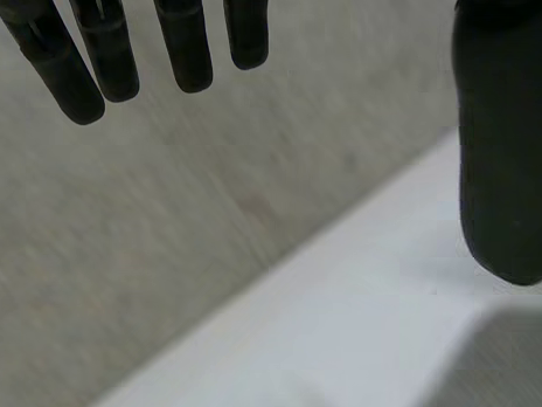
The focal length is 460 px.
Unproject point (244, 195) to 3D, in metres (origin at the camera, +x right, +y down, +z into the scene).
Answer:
(-0.041, -0.012, 0.709)

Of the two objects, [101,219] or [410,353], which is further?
[101,219]

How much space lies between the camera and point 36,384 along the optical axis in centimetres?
61.2

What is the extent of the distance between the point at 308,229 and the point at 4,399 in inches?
19.65

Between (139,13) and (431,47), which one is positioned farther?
(431,47)

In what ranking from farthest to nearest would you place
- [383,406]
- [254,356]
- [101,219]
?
[101,219] > [254,356] > [383,406]

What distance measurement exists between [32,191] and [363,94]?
53.6cm

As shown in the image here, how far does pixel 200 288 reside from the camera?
687mm

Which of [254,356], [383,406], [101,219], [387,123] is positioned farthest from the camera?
[387,123]

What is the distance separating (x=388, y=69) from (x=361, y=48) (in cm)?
6.1

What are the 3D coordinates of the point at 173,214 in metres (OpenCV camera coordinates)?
(-0.144, 0.016, 0.671)

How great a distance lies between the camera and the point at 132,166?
0.65 meters

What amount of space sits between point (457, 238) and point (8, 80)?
60.3 cm

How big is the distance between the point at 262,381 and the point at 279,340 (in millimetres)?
63

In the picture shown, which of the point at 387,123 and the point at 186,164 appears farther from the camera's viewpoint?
the point at 387,123

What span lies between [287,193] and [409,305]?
0.998ft

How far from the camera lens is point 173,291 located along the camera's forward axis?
673 mm

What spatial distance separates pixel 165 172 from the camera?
66.5 centimetres

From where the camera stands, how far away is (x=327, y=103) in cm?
75.4

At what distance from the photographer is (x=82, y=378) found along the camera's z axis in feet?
2.07

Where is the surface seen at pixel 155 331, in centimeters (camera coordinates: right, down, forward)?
(-16.9, 18.8, 66.5)

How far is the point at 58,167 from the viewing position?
0.61m

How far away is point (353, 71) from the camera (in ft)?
2.52
